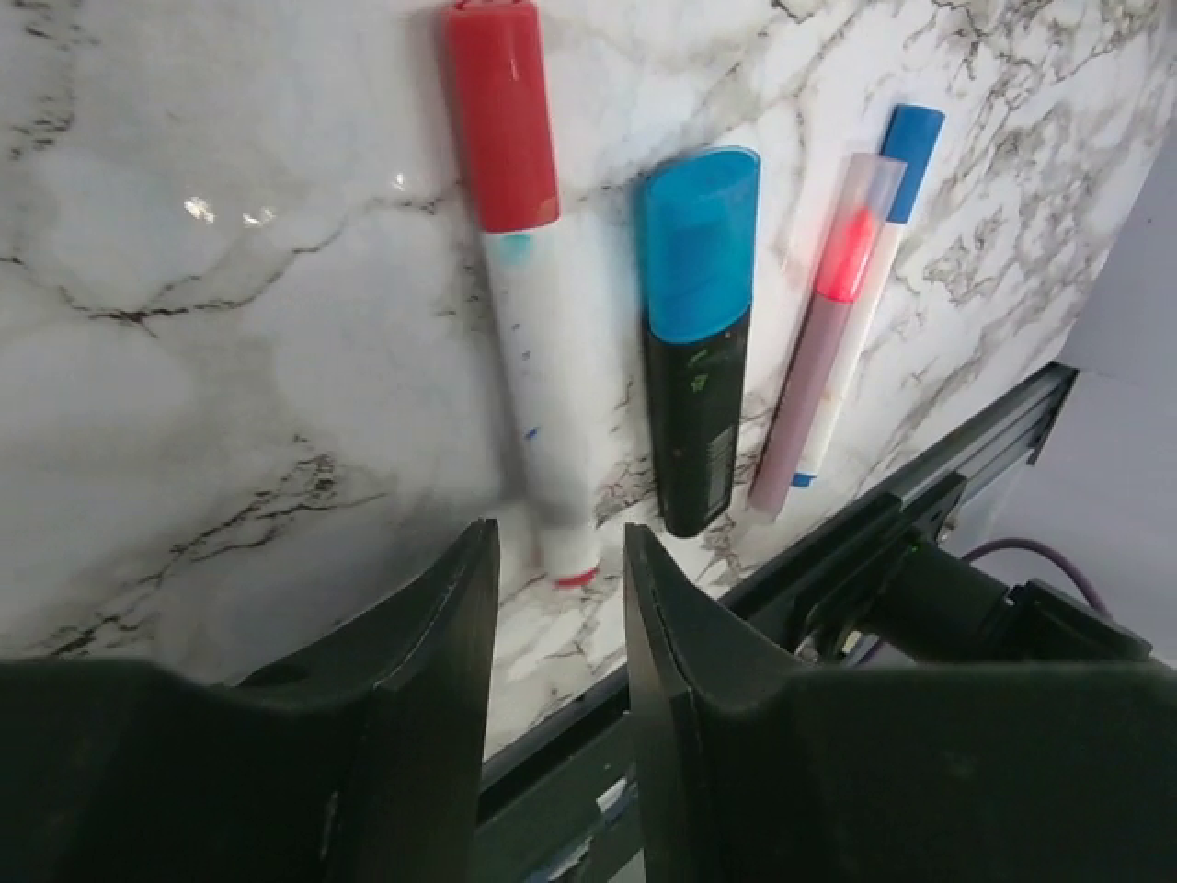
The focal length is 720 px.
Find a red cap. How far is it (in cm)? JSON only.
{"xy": [501, 113], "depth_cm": 10.2}
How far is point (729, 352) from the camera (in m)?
0.16
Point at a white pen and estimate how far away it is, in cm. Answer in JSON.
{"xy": [534, 368], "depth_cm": 13.4}
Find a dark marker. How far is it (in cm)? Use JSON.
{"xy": [696, 433], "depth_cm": 17.4}
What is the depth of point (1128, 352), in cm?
55.3
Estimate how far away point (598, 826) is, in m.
0.29
